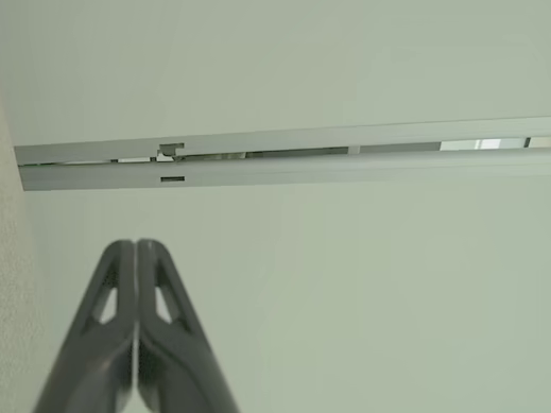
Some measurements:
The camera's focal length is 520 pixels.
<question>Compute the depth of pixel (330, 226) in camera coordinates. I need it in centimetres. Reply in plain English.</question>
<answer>The depth of pixel (330, 226) is 84.2cm.</answer>
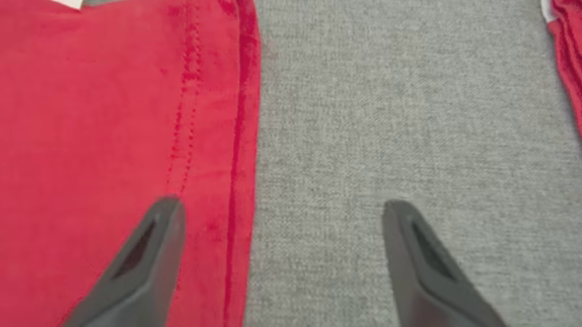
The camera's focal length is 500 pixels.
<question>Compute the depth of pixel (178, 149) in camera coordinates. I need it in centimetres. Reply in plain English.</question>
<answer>The depth of pixel (178, 149) is 14.0cm.</answer>
